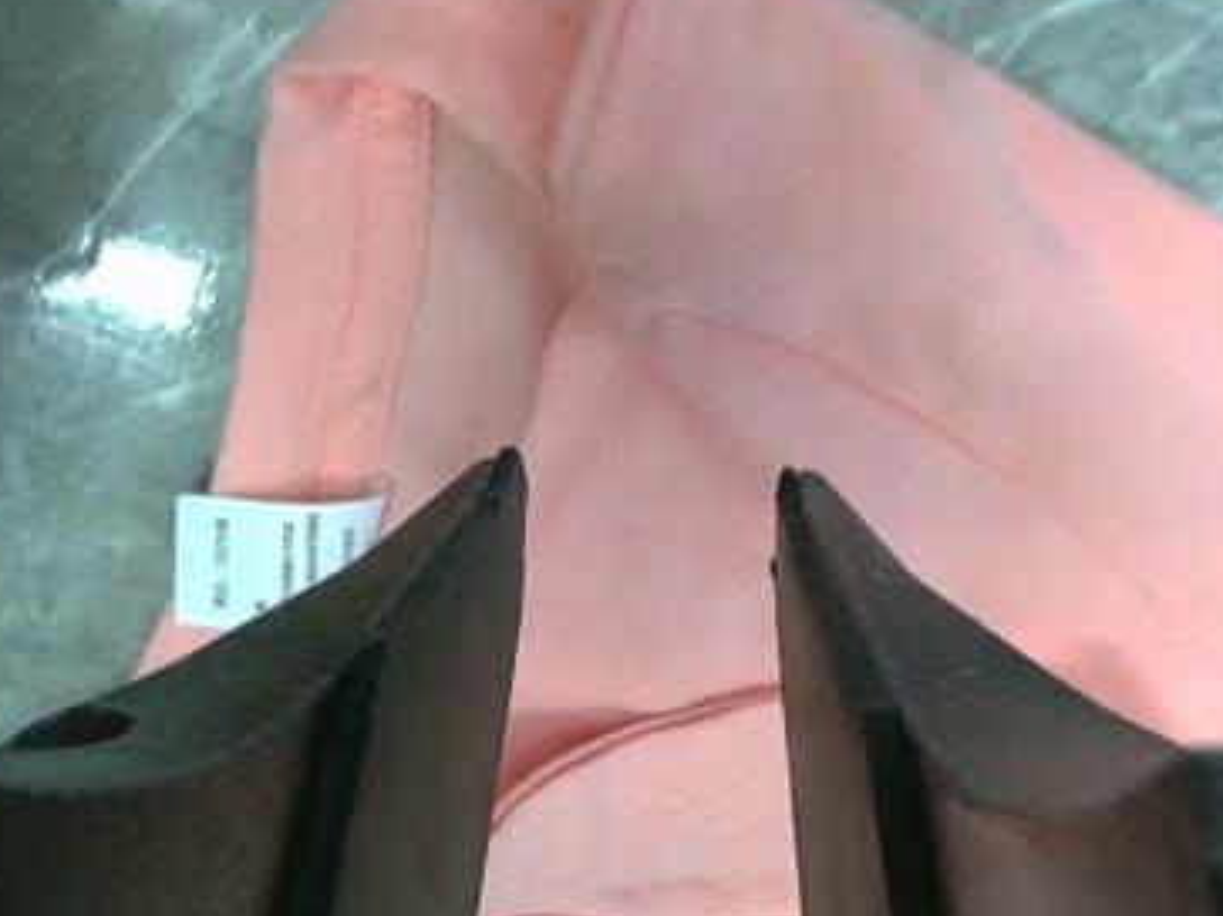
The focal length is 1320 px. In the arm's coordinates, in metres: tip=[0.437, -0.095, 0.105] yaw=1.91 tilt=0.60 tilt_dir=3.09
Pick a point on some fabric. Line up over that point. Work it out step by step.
Fabric: at (624, 203)
Spot straight below the gripper: (545, 287)
Error right in the image ≈ 0.012 m
Error up in the image ≈ 0.017 m
Image right, in the arm's axes = (cos(yaw), sin(yaw)) = (cos(1.91), sin(1.91)) = (-0.333, 0.943)
Image up, in the arm's axes = (-sin(yaw), cos(yaw)) = (-0.943, -0.333)
Move = error right × image right + error up × image up = 0.012 × (-0.333, 0.943) + 0.017 × (-0.943, -0.333) = (-0.020, 0.006) m
Goal = tip + move = (0.437, -0.095) + (-0.020, 0.006) = (0.417, -0.089) m
Length of the move = √((-0.020)² + 0.006²) = 0.021 m
Lined up to begin with (within 0.02 m)? 0.021 ≥ 0.02, so no
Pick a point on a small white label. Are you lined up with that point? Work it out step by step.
Small white label: at (244, 550)
Spot straight below the gripper: (545, 287)
Error right in the image ≈ -0.054 m
Error up in the image ≈ -0.046 m
Image right, in the arm's axes = (cos(yaw), sin(yaw)) = (cos(1.91), sin(1.91)) = (-0.333, 0.943)
Image up, in the arm's axes = (-sin(yaw), cos(yaw)) = (-0.943, -0.333)
Move = error right × image right + error up × image up = -0.054 × (-0.333, 0.943) + (-0.046) × (-0.943, -0.333) = (0.061, -0.036) m
Goal = tip + move = (0.437, -0.095) + (0.061, -0.036) = (0.498, -0.131) m
Length of the move = √(0.061² + (-0.036)²) = 0.071 m
Lined up (within 0.02 m)? 0.071 ≥ 0.02, so no
